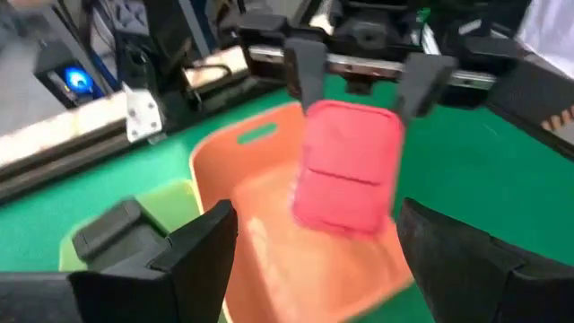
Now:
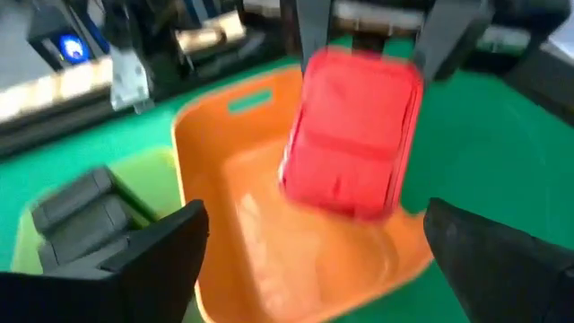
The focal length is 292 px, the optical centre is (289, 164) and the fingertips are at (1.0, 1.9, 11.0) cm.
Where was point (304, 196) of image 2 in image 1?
[309, 220]
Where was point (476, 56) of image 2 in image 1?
[452, 91]
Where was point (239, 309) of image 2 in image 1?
[257, 319]
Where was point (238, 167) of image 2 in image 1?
[248, 193]
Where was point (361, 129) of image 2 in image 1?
[355, 163]
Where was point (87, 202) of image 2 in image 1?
[120, 230]
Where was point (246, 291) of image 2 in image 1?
[262, 304]
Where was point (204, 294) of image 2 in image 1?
[230, 307]
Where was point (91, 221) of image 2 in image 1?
[126, 247]
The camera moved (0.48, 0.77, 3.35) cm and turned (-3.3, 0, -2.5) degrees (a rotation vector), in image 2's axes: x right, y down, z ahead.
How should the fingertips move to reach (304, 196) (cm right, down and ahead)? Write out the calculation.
Match in image 1: (309, 220)
Lens distortion: small
Without the rotation = (309, 220) rotated by (3.3, 0, 2.5) degrees = (307, 204)
Shift in y = 204 − 196 = 8 px, too small to triangulate
Estimated depth ≈ 11.0 cm
Right of the camera = (x − centre x) × depth / focal length = (304 − 289) × 11.0 / 292 = 0.6 cm
Down from the camera = (y − centre y) × depth / focal length = (196 − 164) × 11.0 / 292 = 1.2 cm
From the fingertips = (right, down, depth) − fingertips = (0.6, 1.2, 11.0) − (1.0, 1.9, 11.0) = (-0.4, -0.7, 0.0) cm
Is that point where the fingertips would close? yes
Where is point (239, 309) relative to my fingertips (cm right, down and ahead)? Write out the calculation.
Match in image 1: (257, 319)
Lens distortion: small
Without the rotation = (257, 319) rotated by (3.3, 0, 2.5) degrees = (252, 297)
Shift in x = 252 − 239 = 13 px
Pixels from centre = 252 − 289 = -37 px
Depth = (focal length × move right − pixels from centre × move ahead) / shift = (292 × 0.48 − (-37) × 3.35) / 13 = (140.16 − (-123.95)) / 13 = 264.11 / 13 = 20.3 cm
Right of the camera = (x − centre x) × depth / focal length = (239 − 289) × 20.3 / 292 = -3.5 cm
Down from the camera = (y − centre y) × depth / focal length = (309 − 164) × 20.3 / 292 = 10.1 cm
From the fingertips = (right, down, depth) − fingertips = (-3.5, 10.1, 20.3) − (1.0, 1.9, 11.0) = (-4.5, 8.2, 9.3) cm
Is that point where the fingertips would close? no
